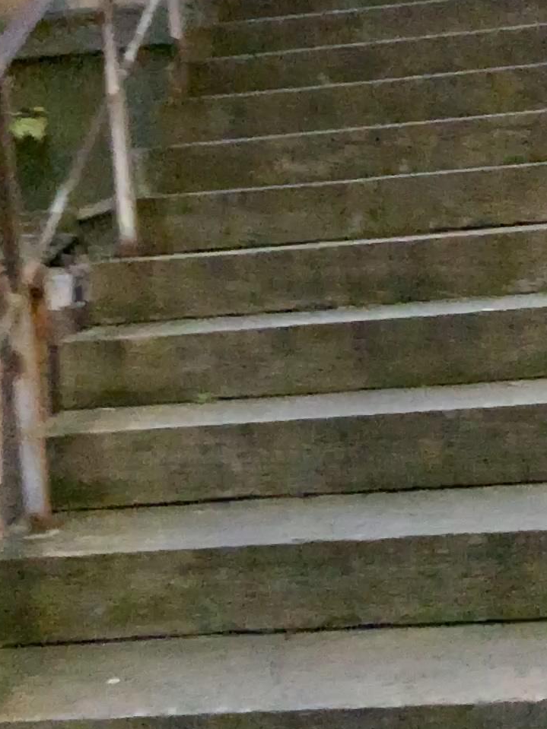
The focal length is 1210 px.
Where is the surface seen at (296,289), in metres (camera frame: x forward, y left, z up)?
(3.01, -0.06, 0.19)

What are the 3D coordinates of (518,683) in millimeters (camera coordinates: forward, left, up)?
(1868, -374, -484)

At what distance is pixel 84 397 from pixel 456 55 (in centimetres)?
202

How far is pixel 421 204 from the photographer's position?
3259 mm

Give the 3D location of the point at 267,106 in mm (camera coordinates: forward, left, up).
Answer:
(3888, 19, 837)

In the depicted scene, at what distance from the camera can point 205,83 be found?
414cm

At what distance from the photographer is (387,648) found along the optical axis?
2.04m

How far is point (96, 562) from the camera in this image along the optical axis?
2.22 m

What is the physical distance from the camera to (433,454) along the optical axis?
2450 mm

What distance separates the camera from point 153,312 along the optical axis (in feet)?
9.81

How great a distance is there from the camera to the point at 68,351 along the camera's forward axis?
2868mm

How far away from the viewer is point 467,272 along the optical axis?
2955 millimetres

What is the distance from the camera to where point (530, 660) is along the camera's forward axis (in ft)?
6.40

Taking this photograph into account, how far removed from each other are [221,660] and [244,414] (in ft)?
2.22
